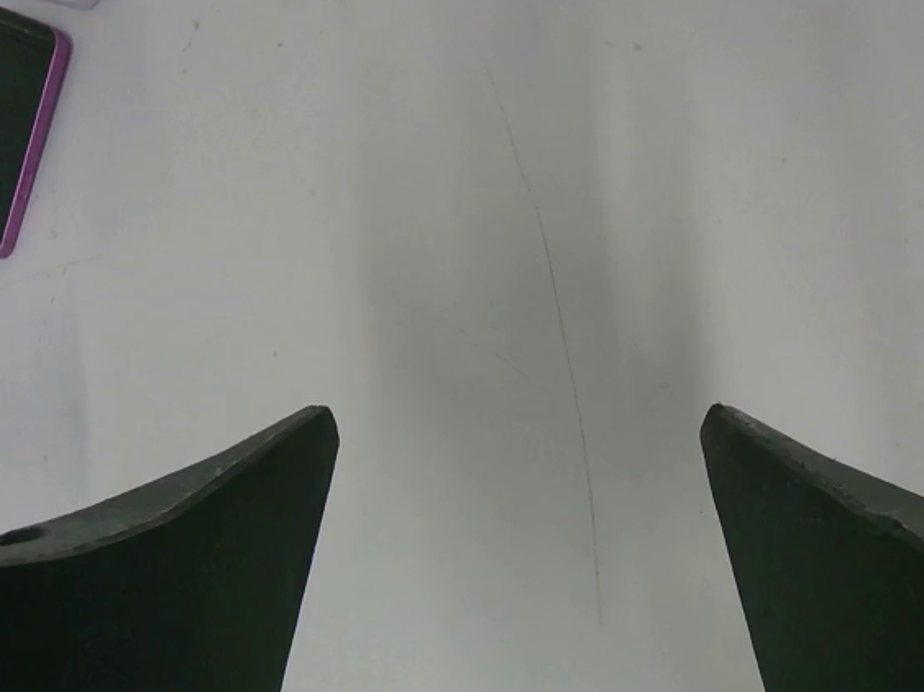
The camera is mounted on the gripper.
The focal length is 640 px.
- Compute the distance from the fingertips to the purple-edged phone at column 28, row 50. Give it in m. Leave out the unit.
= 0.433
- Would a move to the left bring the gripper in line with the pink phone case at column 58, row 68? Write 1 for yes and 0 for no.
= 1
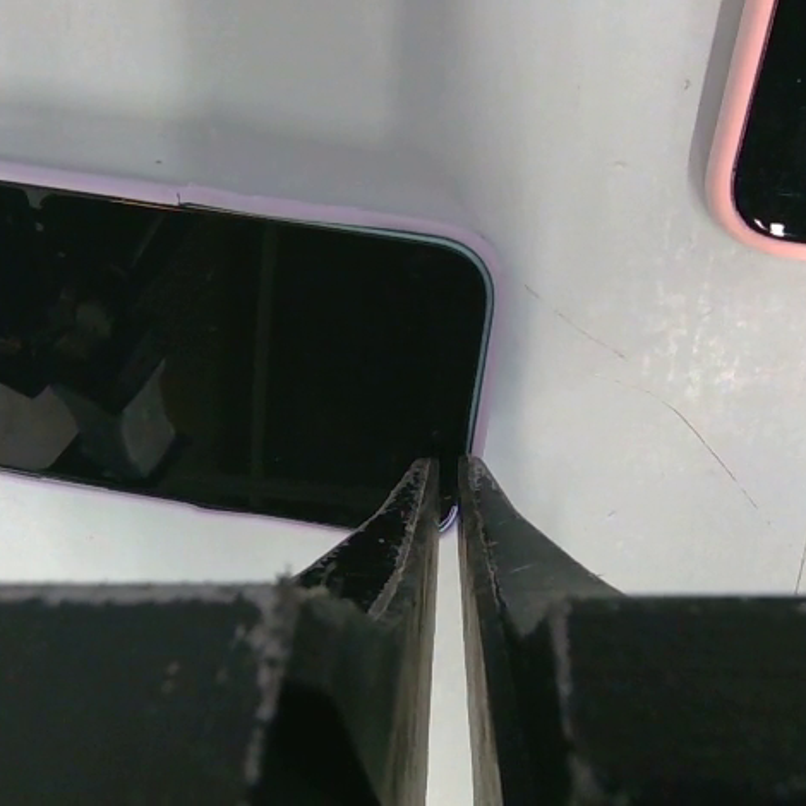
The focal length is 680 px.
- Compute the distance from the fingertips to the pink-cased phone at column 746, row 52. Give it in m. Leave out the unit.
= 0.100
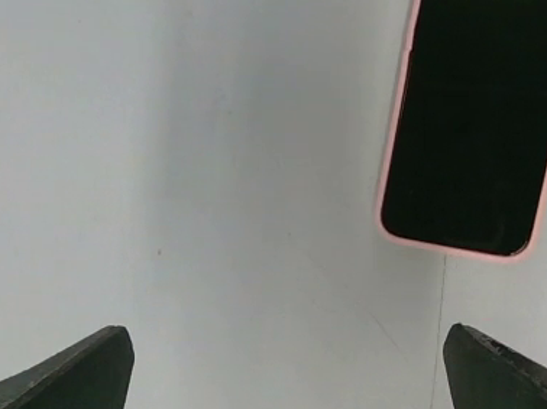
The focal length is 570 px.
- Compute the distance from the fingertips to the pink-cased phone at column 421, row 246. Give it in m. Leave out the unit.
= 0.150
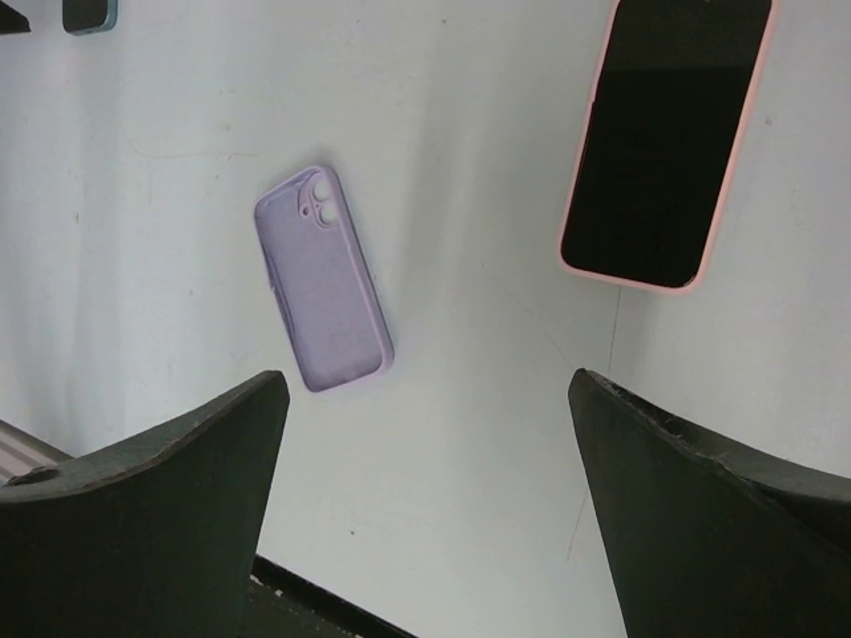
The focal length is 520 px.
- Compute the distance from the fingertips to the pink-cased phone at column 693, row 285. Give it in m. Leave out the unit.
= 0.169
